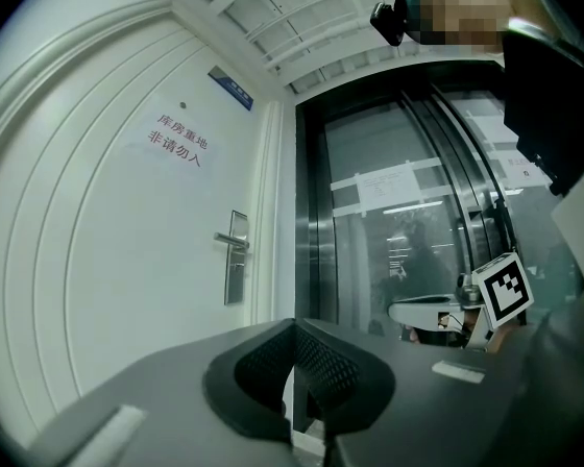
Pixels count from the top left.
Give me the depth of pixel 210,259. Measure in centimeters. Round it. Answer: I'd estimate 46 centimeters.
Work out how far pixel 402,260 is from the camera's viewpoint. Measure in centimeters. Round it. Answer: Around 66 centimeters.
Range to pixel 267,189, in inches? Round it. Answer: 27 inches or so.
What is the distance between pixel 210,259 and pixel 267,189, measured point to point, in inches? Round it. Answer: They're about 16 inches apart.
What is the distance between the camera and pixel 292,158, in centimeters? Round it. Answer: I'd say 99 centimeters.
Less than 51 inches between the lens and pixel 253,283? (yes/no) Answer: Yes
